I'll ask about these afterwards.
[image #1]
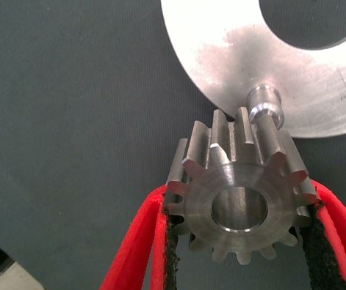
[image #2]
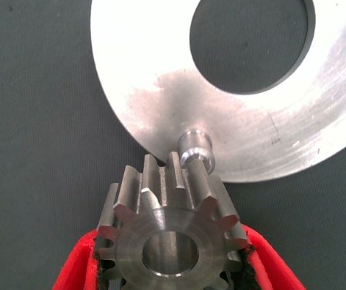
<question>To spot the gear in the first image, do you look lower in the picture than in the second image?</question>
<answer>No.</answer>
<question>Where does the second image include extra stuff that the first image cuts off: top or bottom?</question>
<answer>Top.</answer>
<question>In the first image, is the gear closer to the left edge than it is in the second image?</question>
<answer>No.</answer>
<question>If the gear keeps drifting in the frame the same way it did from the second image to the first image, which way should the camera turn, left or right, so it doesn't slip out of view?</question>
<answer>Right.</answer>
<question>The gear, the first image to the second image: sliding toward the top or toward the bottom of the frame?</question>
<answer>Toward the bottom.</answer>
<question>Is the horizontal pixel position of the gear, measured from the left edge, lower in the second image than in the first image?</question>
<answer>Yes.</answer>
